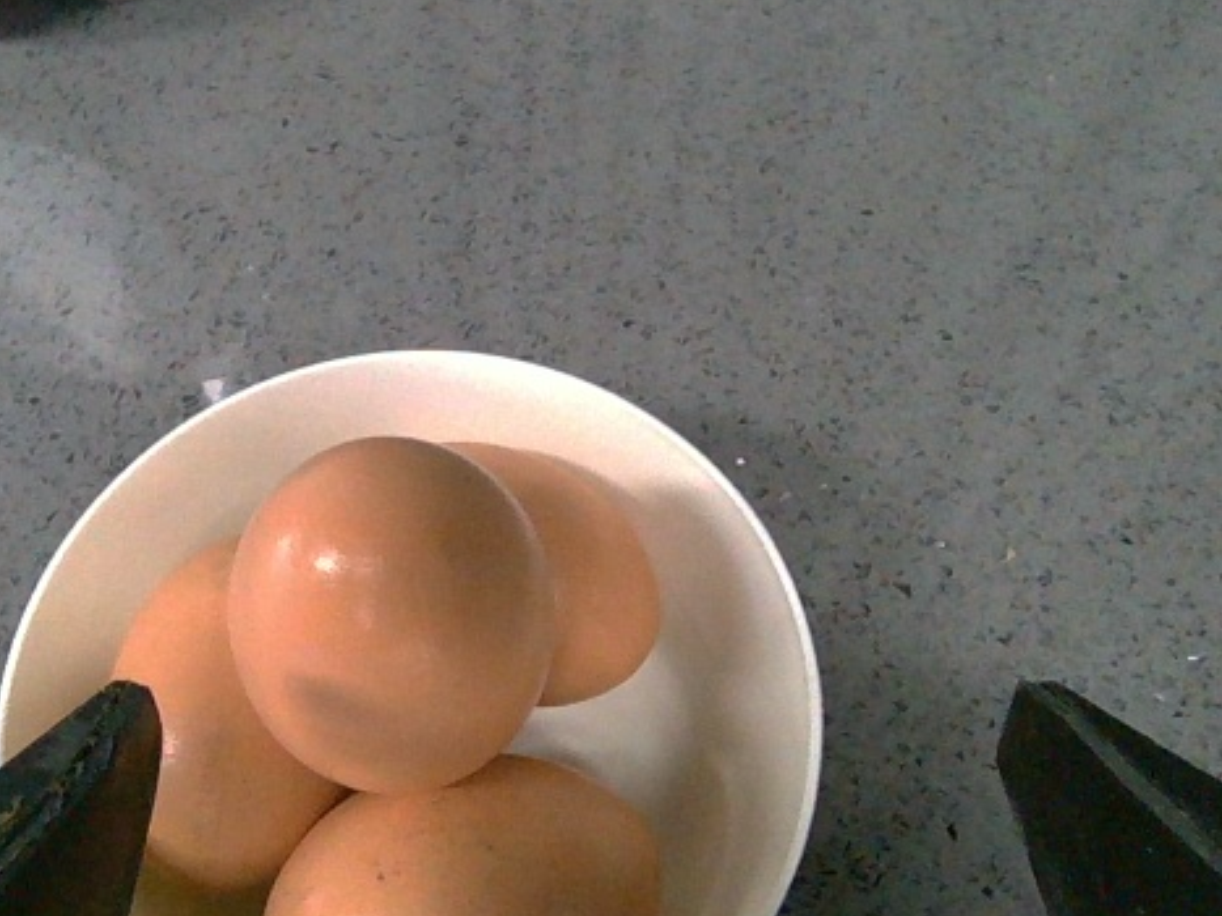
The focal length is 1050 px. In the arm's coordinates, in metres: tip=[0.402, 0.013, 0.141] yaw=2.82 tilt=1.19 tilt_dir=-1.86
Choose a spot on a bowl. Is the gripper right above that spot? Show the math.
Bowl: at (707, 739)
Where the gripper would land: (552, 867)
Error right in the image ≈ 0.026 m
Error up in the image ≈ 0.027 m
Image right, in the arm's axes = (cos(yaw), sin(yaw)) = (cos(2.82), sin(2.82)) = (-0.949, 0.316)
Image up, in the arm's axes = (-sin(yaw), cos(yaw)) = (-0.316, -0.949)
Move = error right × image right + error up × image up = 0.026 × (-0.949, 0.316) + 0.027 × (-0.316, -0.949) = (-0.033, -0.017) m
Target = tip + move = (0.402, 0.013) + (-0.033, -0.017) = (0.369, -0.004) m
Distance to move = √((-0.033)² + (-0.017)²) = 0.037 m
Lined up (within 0.02 m)? 0.037 ≥ 0.02, so no
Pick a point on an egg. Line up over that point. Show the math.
Egg: at (393, 590)
Where the gripper would land: (552, 867)
Error right in the image ≈ -0.018 m
Error up in the image ≈ 0.018 m
Image right, in the arm's axes = (cos(yaw), sin(yaw)) = (cos(2.82), sin(2.82)) = (-0.949, 0.316)
Image up, in the arm's axes = (-sin(yaw), cos(yaw)) = (-0.316, -0.949)
Move = error right × image right + error up × image up = -0.018 × (-0.949, 0.316) + 0.018 × (-0.316, -0.949) = (0.011, -0.023) m
Target = tip + move = (0.402, 0.013) + (0.011, -0.023) = (0.413, -0.010) m
Distance to move = √(0.011² + (-0.023)²) = 0.025 m
Lined up already (within 0.02 m)? 0.025 ≥ 0.02, so no
